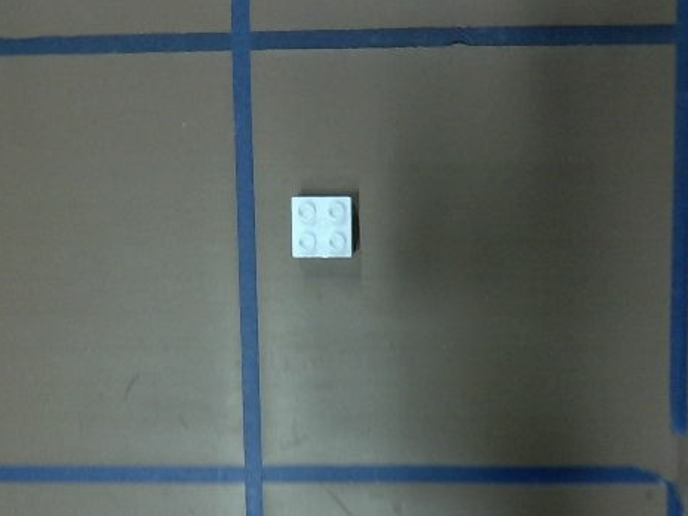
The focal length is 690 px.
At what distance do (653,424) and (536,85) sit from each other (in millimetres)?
200

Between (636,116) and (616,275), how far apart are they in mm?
86

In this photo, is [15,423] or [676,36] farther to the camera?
[15,423]

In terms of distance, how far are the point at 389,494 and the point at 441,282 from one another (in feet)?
0.414

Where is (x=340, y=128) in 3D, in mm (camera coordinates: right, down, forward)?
(-2, -71, 385)

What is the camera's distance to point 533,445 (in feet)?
1.251

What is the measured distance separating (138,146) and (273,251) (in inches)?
3.74

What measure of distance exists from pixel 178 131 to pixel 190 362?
13.0 centimetres

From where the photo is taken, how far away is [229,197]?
0.391 metres

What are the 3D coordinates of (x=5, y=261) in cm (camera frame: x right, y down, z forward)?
(-19.3, 0.2, 40.3)

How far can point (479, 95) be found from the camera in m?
0.378

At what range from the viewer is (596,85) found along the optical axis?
14.65 inches

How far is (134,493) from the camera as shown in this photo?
0.402 metres

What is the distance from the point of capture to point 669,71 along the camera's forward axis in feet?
1.209

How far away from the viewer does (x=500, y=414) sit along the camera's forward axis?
0.382m

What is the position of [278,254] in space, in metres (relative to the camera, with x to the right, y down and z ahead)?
(-0.037, -0.002, 0.390)

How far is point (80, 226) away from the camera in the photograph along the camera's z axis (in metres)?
0.398

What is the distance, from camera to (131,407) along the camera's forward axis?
0.400 m

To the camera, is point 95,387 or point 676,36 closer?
point 676,36

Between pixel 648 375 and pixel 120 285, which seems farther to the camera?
pixel 120 285

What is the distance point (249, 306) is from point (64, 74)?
0.164 metres
